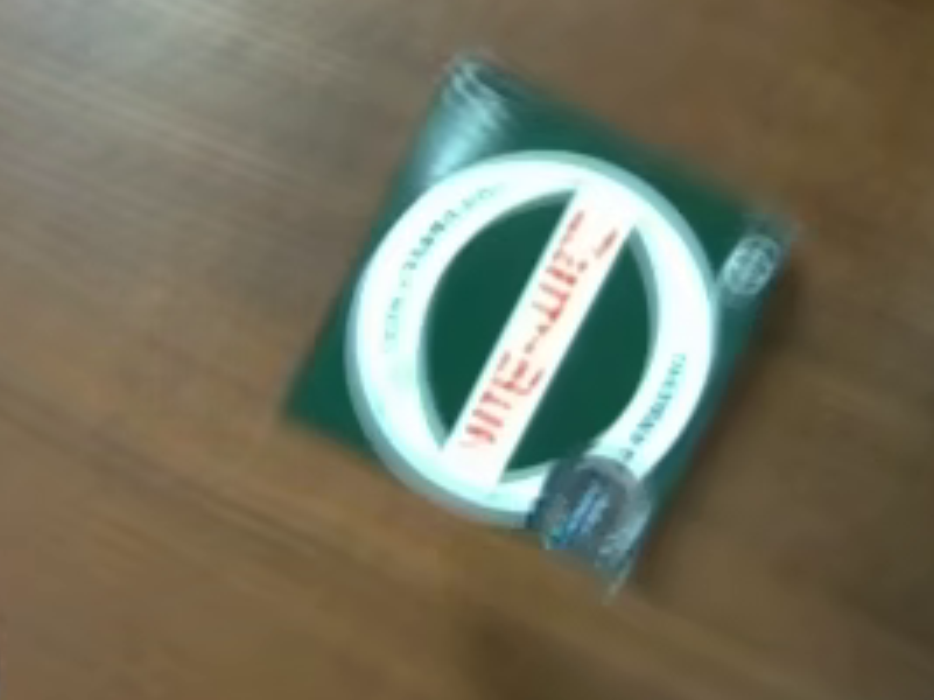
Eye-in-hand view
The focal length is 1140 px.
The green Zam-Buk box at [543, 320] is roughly 6 centimeters across.
